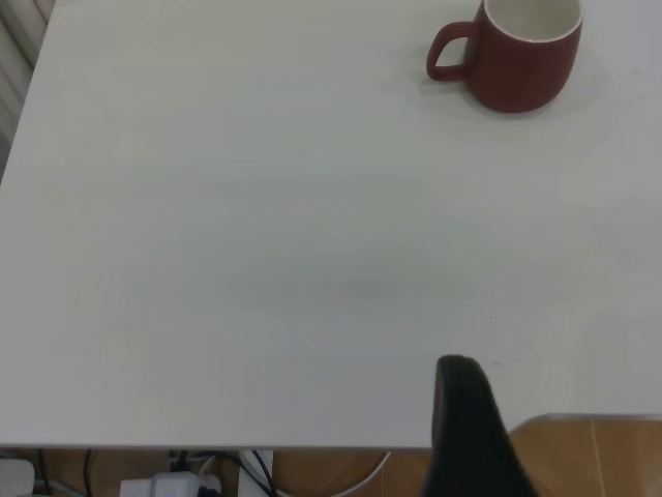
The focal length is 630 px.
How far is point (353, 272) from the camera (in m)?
0.516
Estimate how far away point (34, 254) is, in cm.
53.2
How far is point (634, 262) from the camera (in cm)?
51.3
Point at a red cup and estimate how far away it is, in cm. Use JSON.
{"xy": [518, 51], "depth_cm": 49.7}
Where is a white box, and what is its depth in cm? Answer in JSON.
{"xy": [171, 480], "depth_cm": 160.8}
